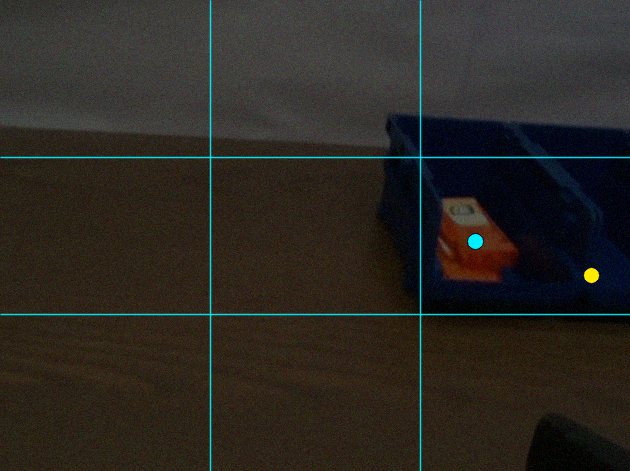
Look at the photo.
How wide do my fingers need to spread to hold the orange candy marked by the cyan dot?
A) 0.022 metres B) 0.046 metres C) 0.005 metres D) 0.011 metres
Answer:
B
